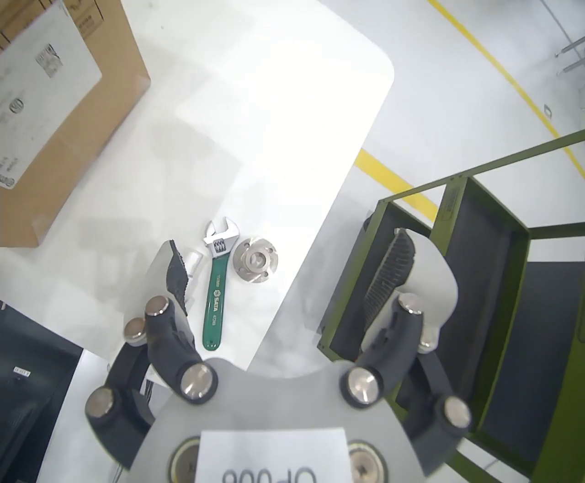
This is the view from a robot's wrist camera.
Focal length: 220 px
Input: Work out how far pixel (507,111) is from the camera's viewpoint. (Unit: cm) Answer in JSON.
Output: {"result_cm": 149}
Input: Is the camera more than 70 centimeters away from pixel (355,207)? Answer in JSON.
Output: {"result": true}
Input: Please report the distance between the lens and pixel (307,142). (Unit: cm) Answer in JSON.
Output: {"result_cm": 31}
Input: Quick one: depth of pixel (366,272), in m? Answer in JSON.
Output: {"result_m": 0.88}
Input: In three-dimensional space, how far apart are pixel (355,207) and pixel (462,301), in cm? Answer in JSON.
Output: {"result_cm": 57}
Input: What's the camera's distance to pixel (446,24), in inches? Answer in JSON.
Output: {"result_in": 54}
